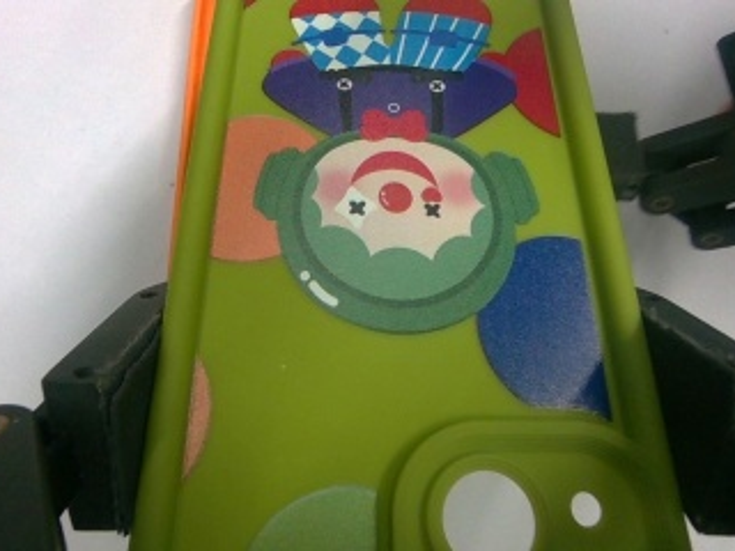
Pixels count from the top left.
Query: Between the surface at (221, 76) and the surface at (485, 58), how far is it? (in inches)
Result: 1.8 in
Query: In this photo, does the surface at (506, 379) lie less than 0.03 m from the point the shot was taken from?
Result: no
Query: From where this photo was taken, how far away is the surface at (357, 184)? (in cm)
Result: 7.9 cm
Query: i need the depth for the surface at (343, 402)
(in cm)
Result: 6.7 cm
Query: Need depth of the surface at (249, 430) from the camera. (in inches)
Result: 2.6 in
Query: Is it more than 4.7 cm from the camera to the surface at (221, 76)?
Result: yes
